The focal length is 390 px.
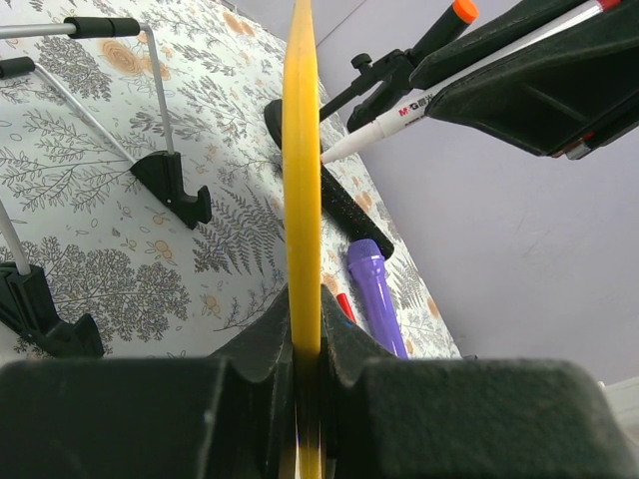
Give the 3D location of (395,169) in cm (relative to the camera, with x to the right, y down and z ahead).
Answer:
(17.3, -15.3, 80.7)

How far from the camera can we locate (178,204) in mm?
328

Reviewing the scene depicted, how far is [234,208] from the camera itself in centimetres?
40.4

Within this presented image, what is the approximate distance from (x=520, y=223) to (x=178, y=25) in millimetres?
632

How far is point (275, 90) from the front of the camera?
0.613m

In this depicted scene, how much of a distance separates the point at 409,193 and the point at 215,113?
465 millimetres

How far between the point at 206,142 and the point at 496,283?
1.938ft

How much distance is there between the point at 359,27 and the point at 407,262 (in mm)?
501

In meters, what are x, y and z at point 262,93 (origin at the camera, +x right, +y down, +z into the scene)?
(-0.073, -0.220, 0.573)

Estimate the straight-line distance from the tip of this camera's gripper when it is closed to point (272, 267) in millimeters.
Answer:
263

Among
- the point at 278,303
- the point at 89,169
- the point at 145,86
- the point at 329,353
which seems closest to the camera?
the point at 329,353

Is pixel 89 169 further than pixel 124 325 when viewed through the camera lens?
Yes

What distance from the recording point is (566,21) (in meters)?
0.150

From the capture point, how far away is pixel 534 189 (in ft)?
2.247

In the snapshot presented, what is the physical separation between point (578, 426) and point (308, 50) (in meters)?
0.073

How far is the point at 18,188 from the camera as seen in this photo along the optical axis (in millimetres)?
243

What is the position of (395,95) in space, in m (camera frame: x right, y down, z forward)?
(0.119, -0.209, 0.550)

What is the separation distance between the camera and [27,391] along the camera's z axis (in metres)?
0.032

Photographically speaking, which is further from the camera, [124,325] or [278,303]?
[124,325]

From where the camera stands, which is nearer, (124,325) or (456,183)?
(124,325)

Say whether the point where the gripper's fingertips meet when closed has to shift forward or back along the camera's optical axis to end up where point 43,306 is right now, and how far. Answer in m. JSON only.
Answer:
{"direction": "forward", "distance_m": 0.051}

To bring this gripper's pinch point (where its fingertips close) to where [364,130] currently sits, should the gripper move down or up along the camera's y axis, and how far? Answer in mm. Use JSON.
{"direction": "up", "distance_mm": 67}

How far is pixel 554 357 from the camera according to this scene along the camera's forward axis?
705 mm

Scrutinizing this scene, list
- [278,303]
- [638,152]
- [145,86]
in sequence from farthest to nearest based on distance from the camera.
[638,152] > [145,86] > [278,303]

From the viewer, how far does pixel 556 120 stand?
0.582 feet

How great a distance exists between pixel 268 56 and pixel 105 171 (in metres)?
0.444

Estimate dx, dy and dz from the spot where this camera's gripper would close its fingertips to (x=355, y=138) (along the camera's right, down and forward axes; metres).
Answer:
(0.021, -0.064, 0.021)
